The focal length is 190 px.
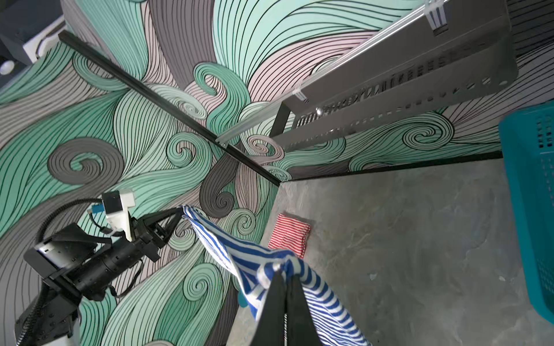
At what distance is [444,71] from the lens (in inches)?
8.85

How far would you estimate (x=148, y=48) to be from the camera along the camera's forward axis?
0.573 meters

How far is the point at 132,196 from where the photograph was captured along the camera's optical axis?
1.231ft

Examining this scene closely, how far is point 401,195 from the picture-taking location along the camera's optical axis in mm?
578

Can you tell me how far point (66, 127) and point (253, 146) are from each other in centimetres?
60.7

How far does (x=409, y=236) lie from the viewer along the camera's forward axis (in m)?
0.513

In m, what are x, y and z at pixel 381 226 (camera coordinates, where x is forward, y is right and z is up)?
(0.577, 0.286, -0.155)

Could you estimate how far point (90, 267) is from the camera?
0.359 metres

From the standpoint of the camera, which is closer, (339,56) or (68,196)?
(339,56)

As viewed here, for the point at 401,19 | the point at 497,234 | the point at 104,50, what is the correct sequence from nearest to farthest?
the point at 401,19 < the point at 497,234 < the point at 104,50

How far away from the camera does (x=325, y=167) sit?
82.6 cm

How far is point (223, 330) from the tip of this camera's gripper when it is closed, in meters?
0.994

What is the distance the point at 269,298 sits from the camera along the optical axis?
2.70 inches

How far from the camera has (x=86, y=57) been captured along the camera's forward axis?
655mm

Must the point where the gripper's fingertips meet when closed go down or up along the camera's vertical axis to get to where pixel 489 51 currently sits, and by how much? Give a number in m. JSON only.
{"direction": "up", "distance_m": 0.164}

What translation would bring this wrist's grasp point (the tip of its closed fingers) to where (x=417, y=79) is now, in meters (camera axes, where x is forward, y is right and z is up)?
(0.148, 0.166, 0.156)

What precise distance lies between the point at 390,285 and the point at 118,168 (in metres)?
0.909

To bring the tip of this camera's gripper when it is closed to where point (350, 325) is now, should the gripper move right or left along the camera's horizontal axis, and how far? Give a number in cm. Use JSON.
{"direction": "right", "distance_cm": 4.5}

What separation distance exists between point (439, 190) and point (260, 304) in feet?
1.962

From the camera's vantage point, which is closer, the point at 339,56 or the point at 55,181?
the point at 339,56

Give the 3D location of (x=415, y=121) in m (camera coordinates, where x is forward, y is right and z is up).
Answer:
(0.502, 0.336, 0.118)

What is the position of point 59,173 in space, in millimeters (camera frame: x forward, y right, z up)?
(589, -681, -9)

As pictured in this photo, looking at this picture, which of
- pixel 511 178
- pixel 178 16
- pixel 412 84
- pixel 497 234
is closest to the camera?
pixel 412 84

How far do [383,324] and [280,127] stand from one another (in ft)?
1.689

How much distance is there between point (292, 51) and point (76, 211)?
2.543 ft

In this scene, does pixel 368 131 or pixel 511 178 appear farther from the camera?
pixel 368 131

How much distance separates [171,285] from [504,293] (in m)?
0.943
